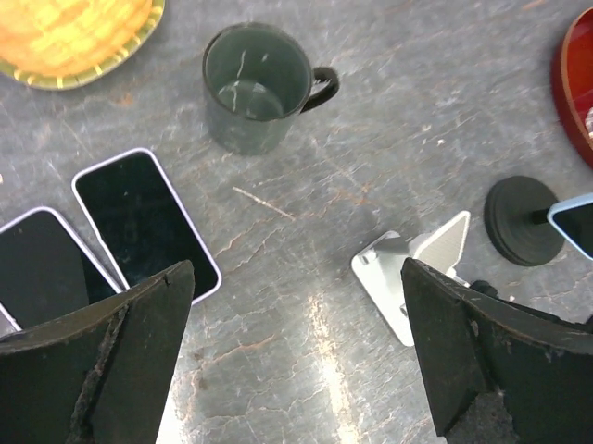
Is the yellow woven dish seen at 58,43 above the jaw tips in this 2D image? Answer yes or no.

Yes.

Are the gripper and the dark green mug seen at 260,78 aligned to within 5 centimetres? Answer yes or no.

No.

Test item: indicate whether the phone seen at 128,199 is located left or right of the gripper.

left

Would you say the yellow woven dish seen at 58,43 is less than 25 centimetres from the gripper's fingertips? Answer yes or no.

No.

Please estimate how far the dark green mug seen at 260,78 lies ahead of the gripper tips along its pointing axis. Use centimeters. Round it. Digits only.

26

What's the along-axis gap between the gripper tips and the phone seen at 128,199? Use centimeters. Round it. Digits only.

14

